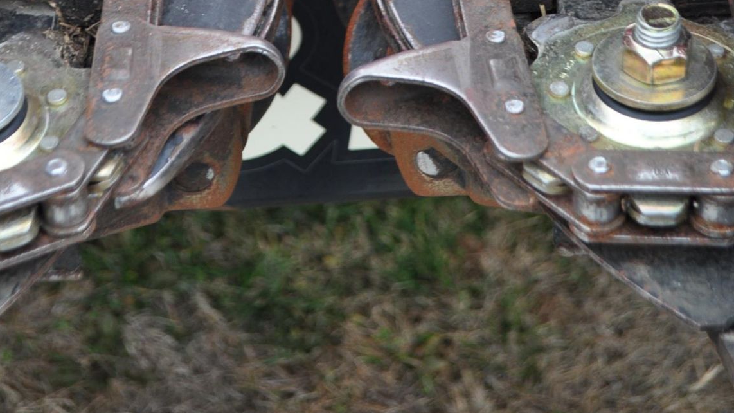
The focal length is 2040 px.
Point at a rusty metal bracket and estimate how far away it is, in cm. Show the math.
Pixel: (448, 86)
Opposite edges: (342, 83), (537, 103)
Apparent size = sqrt((537 - 342)^2 + (103 - 83)^2) = 196 px
Physical size ≈ 8.9 cm
Depth = focal length * physical size / apparent size = 2040 * 8.9 / 196 = 92.6 cm
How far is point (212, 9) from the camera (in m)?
1.023
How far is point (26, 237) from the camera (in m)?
0.883
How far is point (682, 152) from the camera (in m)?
0.882
